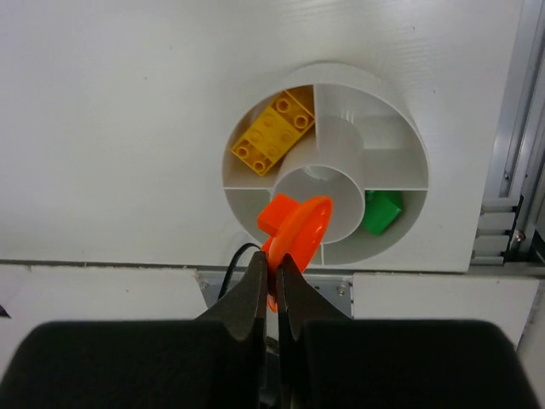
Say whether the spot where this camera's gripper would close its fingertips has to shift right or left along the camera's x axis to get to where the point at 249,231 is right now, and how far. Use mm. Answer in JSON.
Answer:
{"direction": "left", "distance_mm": 21}

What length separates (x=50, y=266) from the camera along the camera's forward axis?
19.92 inches

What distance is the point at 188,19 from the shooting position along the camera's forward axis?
283 mm

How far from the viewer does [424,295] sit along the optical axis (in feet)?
1.283

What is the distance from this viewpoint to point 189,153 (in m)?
0.355

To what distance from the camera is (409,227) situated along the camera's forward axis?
24.6cm

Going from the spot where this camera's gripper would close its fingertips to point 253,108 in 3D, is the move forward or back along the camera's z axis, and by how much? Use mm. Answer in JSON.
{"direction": "forward", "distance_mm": 74}

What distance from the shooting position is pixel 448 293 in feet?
1.255

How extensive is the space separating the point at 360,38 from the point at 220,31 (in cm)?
11.8

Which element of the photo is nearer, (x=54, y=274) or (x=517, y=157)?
(x=517, y=157)

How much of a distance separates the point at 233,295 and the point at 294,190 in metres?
0.176

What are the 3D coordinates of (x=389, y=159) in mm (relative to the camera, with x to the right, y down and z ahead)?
(88, -39, 265)

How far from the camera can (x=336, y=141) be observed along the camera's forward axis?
0.772ft

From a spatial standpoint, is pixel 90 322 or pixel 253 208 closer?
pixel 90 322

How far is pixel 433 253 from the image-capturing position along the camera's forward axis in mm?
365

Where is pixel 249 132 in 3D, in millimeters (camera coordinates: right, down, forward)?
(-21, -55, 244)

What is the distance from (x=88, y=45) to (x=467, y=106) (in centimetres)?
34.5

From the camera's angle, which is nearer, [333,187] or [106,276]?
[333,187]

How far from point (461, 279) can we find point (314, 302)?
346 mm

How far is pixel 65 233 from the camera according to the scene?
46.4 centimetres

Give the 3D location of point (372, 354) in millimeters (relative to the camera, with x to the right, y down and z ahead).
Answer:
(9, 14, 32)

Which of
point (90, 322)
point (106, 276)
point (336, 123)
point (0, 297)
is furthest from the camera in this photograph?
point (0, 297)

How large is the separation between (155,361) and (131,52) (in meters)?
0.342

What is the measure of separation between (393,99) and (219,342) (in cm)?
22.3

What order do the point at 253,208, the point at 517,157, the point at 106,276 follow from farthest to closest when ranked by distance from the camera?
1. the point at 106,276
2. the point at 517,157
3. the point at 253,208

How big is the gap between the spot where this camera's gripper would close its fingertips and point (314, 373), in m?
0.114

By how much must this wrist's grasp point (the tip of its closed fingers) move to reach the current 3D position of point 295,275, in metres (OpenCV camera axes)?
(0.008, 0.000, -0.040)
